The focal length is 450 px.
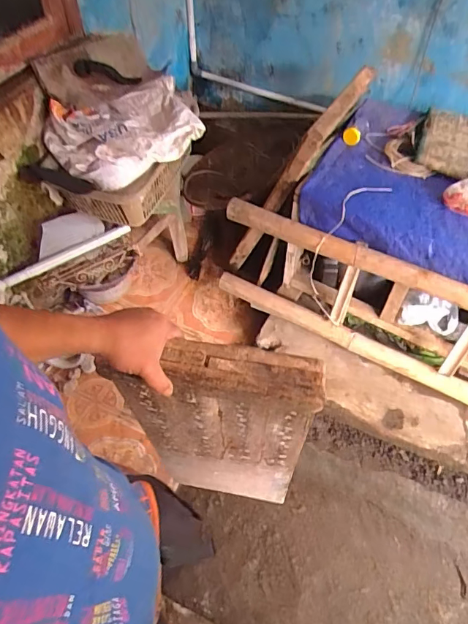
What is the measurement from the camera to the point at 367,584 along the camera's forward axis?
4.117 feet

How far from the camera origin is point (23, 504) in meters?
0.264

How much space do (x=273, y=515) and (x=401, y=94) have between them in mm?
1633

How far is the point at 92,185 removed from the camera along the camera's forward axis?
4.839 ft

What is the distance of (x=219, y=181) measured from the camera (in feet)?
6.265

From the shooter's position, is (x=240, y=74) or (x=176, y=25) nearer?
(x=176, y=25)

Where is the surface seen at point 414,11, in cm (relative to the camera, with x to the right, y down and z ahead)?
(60.4, -100.3, 152.2)

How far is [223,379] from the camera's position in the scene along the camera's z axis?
0.556 metres

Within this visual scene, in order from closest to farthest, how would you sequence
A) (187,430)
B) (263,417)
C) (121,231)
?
(263,417) < (187,430) < (121,231)

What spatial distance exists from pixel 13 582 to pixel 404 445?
4.535 ft

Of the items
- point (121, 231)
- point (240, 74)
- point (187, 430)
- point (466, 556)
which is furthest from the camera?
point (240, 74)

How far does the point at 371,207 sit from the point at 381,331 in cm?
50.0

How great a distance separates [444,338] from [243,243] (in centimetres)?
83.1

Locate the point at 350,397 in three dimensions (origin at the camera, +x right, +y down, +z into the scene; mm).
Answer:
(401, 295, 1500)

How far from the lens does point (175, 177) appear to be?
5.499 feet

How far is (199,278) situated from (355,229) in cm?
74.6

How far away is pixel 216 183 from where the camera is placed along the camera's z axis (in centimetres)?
192.1

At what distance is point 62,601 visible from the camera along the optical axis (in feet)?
0.997

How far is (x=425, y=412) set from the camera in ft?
4.863

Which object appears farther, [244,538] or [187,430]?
[244,538]

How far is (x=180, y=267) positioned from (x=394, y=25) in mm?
1197

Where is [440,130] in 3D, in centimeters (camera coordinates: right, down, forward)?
(69.9, -61.2, 150.9)
